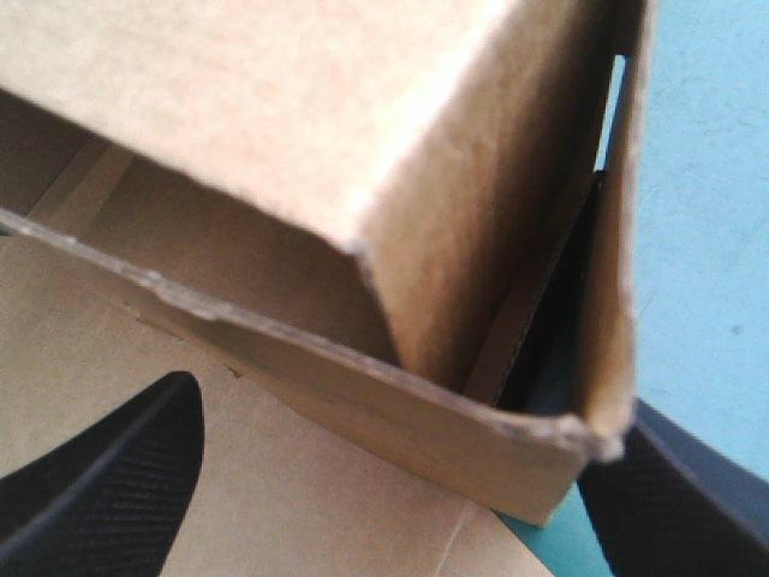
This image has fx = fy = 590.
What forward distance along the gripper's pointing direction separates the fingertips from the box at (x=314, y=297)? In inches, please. approximately 5.6 in
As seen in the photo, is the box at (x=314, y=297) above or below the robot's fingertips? above
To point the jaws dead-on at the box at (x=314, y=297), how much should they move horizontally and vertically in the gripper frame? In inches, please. left by 1.3 in, then down by 1.5 in
